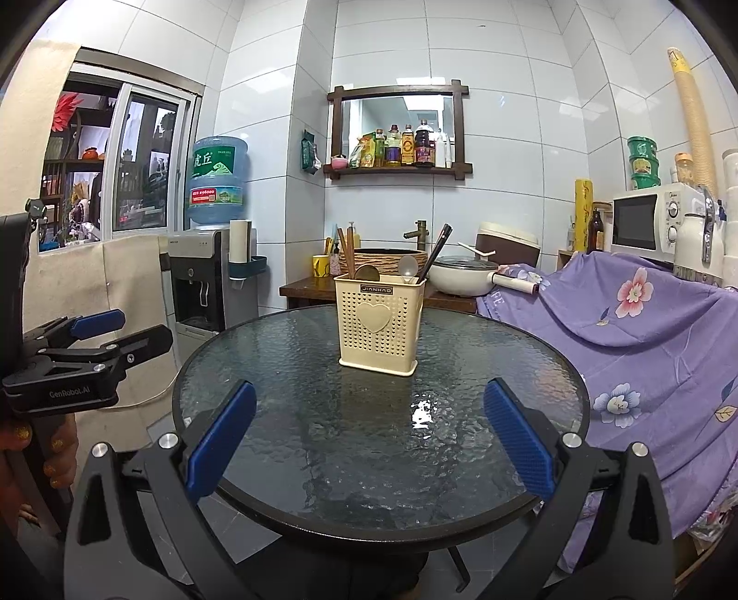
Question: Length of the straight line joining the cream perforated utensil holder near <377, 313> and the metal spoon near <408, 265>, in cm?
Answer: around 10.2cm

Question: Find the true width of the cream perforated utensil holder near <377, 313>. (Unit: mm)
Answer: around 136mm

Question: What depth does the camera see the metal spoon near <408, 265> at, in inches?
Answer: around 19.1in

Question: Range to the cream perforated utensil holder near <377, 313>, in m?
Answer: around 0.454m

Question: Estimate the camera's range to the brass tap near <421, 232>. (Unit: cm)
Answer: around 133.9cm

